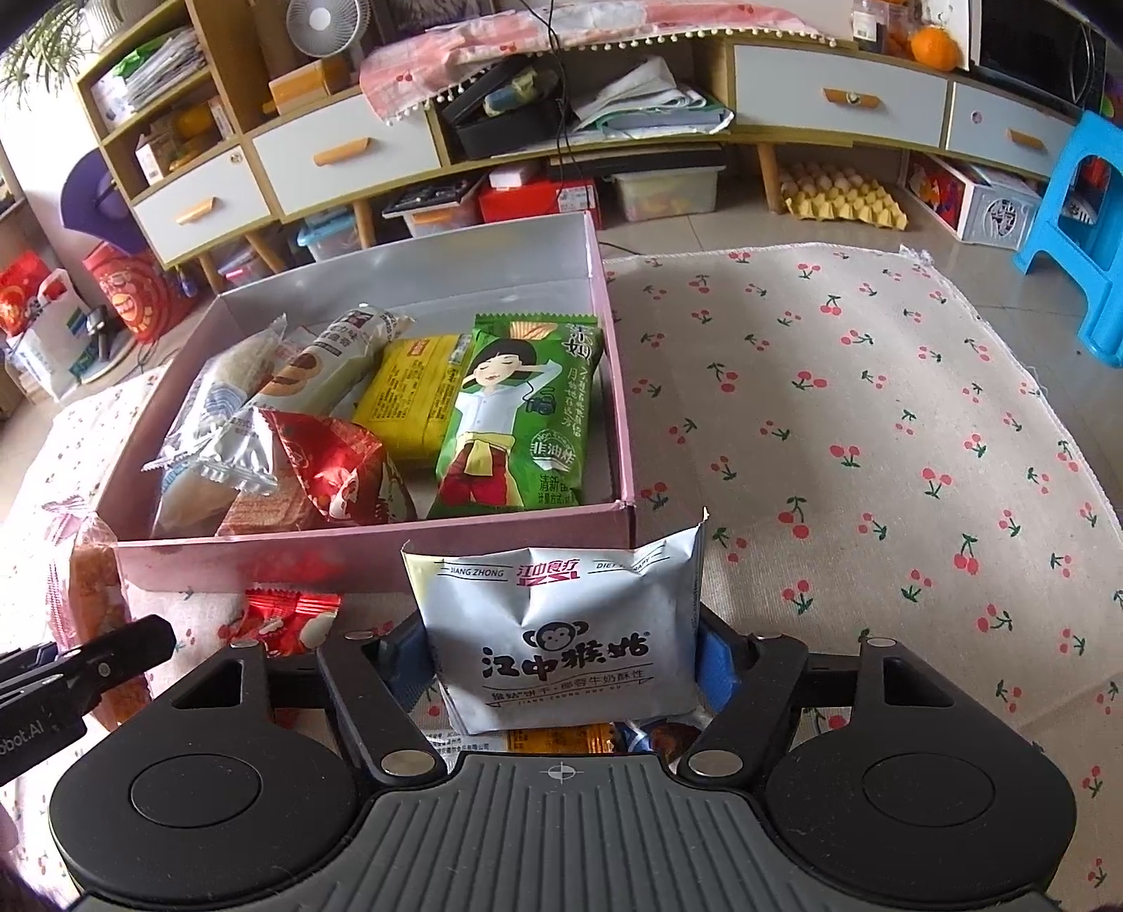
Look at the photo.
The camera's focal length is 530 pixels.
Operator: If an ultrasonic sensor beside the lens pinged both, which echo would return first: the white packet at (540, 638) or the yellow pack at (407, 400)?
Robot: the white packet
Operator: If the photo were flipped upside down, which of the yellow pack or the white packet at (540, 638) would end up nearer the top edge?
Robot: the white packet
